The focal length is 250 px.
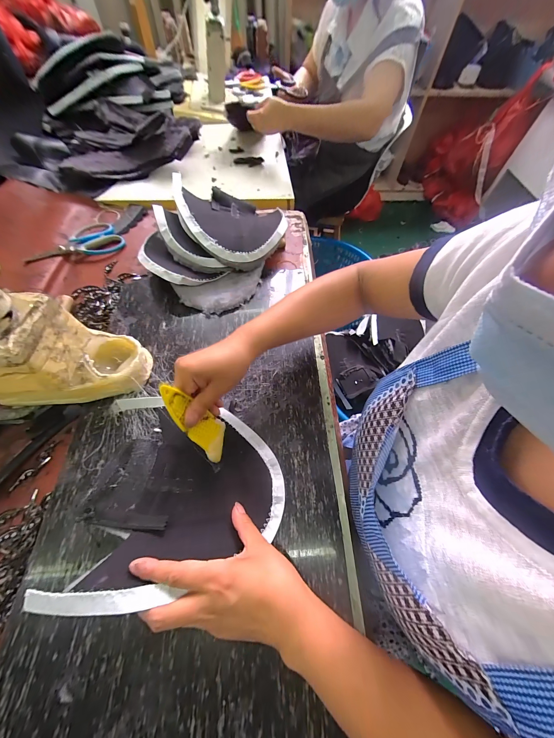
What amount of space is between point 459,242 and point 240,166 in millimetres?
718

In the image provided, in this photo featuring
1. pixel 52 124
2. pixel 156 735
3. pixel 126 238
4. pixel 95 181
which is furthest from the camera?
pixel 52 124

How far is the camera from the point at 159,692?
242 mm

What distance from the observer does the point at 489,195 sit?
165.3 centimetres

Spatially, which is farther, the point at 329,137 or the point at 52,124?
the point at 52,124

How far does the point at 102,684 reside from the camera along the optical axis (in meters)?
0.243

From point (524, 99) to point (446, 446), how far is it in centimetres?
234.7

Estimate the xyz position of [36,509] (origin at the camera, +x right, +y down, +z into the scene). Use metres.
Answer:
(-0.307, 0.180, 0.325)

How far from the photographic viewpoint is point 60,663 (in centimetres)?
25.0

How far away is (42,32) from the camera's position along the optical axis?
91.5cm

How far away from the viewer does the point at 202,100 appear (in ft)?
2.940

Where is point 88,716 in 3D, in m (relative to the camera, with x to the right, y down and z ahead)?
(-0.173, 0.319, 0.233)

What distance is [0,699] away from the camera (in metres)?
0.238

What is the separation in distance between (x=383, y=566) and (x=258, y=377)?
0.272 m

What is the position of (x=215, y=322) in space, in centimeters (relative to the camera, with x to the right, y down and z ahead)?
(-11.0, -8.2, 45.4)

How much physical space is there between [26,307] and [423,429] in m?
0.461

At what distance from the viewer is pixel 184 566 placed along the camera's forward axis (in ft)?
0.758

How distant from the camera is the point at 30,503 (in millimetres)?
328

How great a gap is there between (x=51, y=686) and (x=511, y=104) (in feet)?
8.759

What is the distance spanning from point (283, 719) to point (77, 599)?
0.220m

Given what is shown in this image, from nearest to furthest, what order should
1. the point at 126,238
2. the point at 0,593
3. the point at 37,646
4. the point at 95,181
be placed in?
the point at 37,646 < the point at 0,593 < the point at 126,238 < the point at 95,181

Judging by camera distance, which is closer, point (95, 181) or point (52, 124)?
point (95, 181)

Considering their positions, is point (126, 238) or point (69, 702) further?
point (126, 238)
